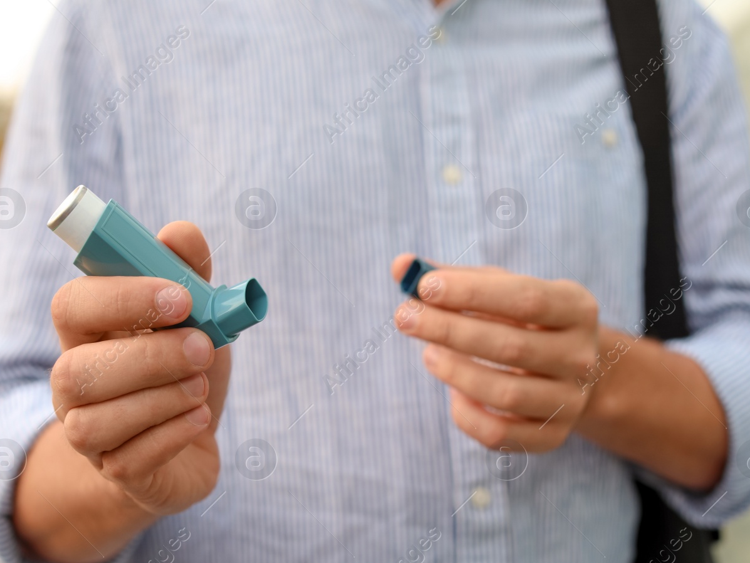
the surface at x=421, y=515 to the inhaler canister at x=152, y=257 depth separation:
12.3 cm
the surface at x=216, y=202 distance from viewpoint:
42.7 cm
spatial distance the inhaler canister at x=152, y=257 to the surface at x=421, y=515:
20.7 cm
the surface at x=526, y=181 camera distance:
45.2 cm
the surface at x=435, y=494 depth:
42.7 cm
